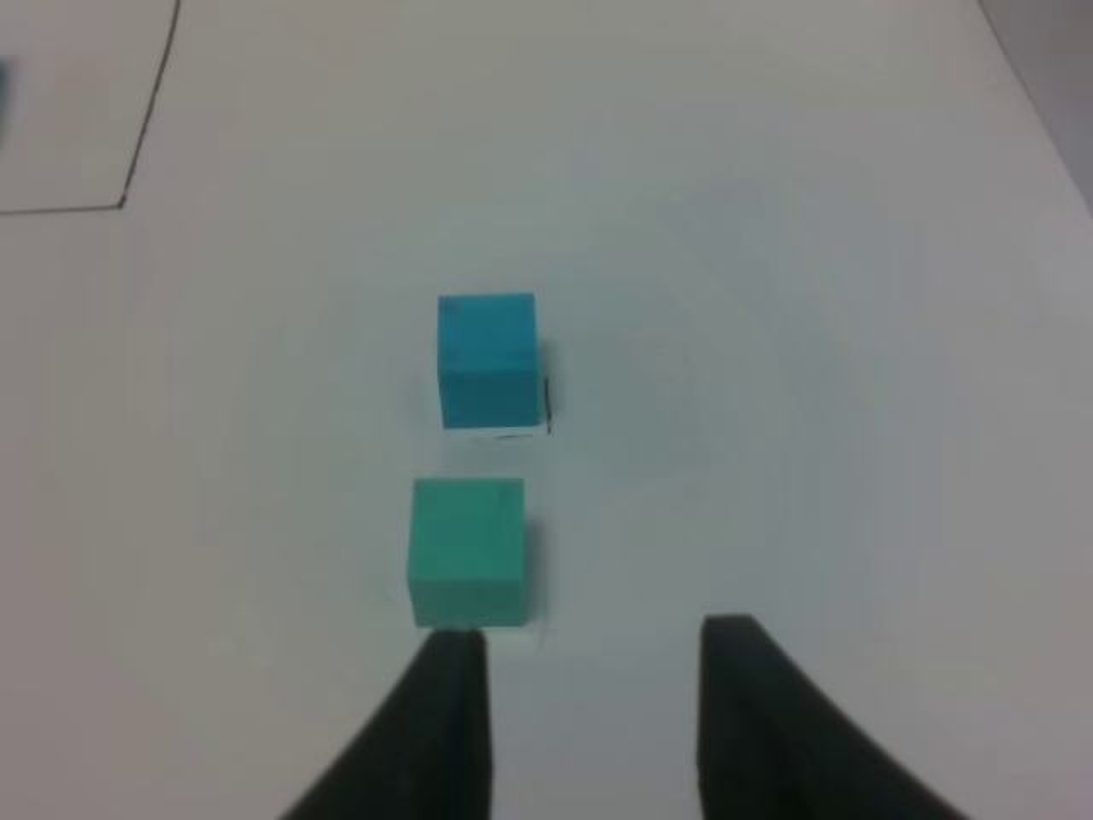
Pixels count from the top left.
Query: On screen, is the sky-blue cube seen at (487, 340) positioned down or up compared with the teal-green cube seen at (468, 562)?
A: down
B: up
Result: B
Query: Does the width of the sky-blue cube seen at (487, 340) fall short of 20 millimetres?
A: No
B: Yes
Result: A
